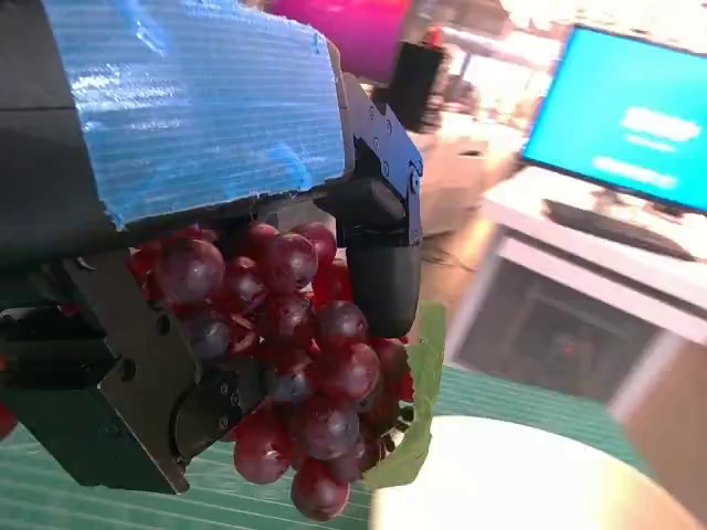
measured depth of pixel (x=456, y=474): 31 cm
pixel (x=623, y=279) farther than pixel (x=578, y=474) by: 77 cm
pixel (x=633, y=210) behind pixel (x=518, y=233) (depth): 22 cm
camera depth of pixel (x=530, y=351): 129 cm
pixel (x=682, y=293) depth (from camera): 100 cm
